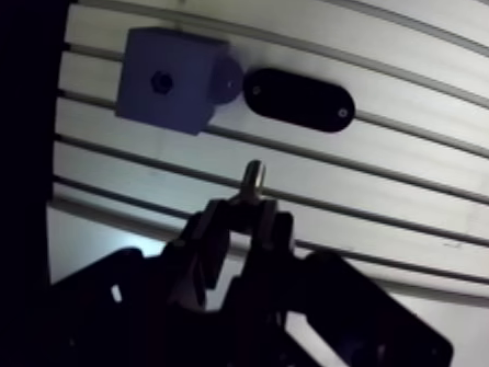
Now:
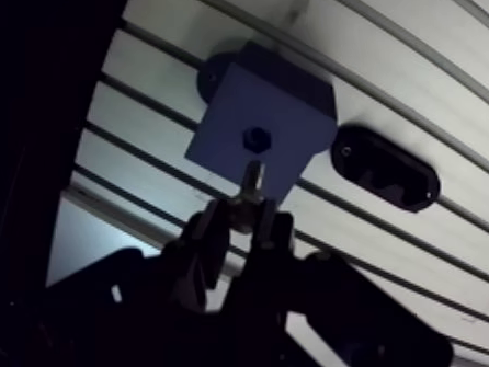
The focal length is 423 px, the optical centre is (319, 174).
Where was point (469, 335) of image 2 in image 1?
[464, 265]
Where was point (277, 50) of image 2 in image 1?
[180, 28]
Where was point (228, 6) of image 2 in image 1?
[138, 9]
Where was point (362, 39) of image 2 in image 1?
out of view
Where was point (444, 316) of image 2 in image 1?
[423, 245]
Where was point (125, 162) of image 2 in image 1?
[91, 161]
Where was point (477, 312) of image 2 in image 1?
[458, 235]
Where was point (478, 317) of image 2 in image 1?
[462, 240]
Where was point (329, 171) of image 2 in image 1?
[247, 113]
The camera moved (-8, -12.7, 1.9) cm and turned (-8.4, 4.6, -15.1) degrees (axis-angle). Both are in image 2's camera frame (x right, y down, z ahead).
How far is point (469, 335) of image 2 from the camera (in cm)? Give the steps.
Same point in image 1: (464, 265)
Lens distortion: too large to triangulate
Depth ≈ 47.2 cm
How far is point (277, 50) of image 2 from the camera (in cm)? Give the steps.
Same point in image 1: (180, 28)
Lens distortion: too large to triangulate
Depth ≈ 30.7 cm
